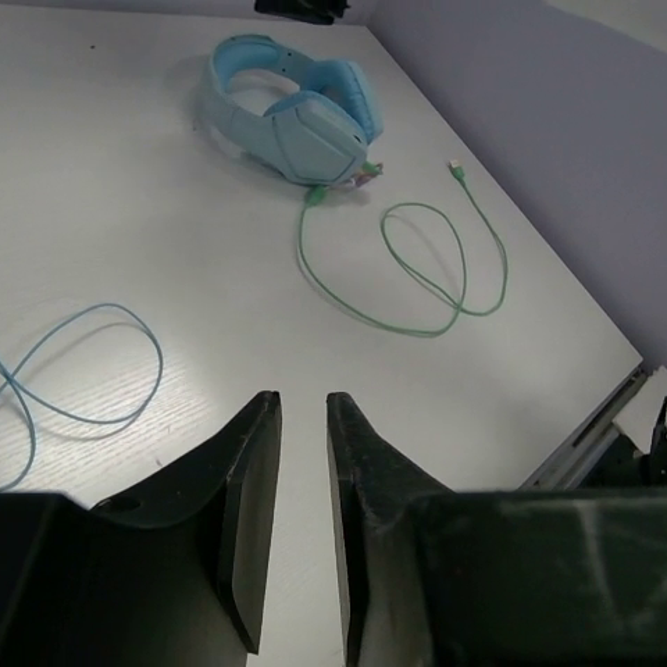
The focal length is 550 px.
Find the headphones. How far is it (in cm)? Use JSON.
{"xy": [313, 135], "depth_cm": 55.4}
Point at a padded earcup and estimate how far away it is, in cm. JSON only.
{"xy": [338, 79], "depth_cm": 61.6}
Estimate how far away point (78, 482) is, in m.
0.361
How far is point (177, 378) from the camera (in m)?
0.431
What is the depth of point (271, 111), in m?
0.560
